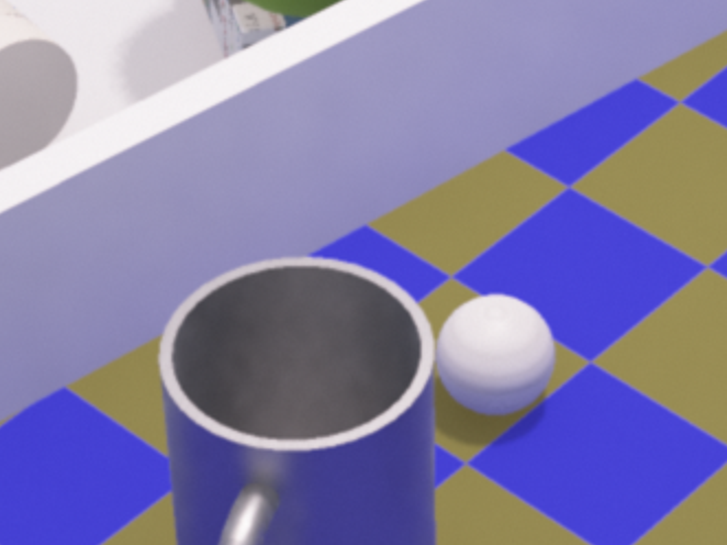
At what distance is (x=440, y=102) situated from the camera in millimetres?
941

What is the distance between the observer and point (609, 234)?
0.94m

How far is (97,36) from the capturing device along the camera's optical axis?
1.01 metres

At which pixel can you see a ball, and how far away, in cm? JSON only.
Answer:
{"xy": [495, 354], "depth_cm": 86.7}

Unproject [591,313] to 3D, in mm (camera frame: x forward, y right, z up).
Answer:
(920, 67, -12)

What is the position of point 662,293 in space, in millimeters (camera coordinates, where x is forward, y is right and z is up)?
(925, 89, -6)

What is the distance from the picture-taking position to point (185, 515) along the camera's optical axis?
79.2 centimetres

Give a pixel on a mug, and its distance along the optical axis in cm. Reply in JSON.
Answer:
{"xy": [302, 499], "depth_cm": 76.4}

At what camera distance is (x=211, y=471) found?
767 mm

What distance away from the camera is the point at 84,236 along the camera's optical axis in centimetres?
87.2

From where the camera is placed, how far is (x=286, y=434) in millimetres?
841

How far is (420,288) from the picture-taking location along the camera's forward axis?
929 millimetres
